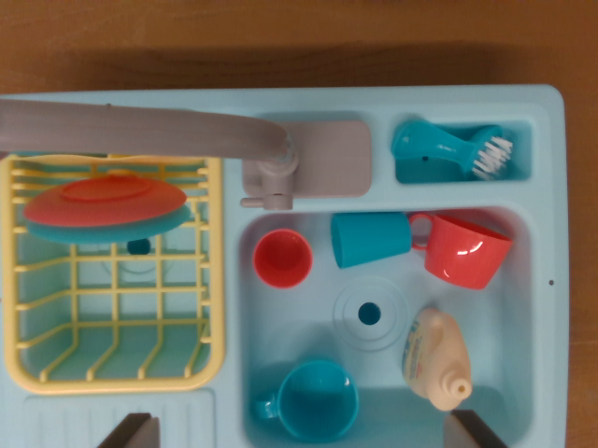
Say which is more distant from the camera: the brush @ [458, 150] or the grey faucet @ [187, 130]. Format: JSON
=> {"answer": "brush"}
Say which is more distant from the camera: the point at [207, 399] or the teal mug @ [316, 399]. Format: JSON
=> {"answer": "teal mug @ [316, 399]"}
Say which is more distant from the camera: the small red cup @ [283, 258] or the cream detergent bottle @ [435, 356]. Format: JSON
=> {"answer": "small red cup"}
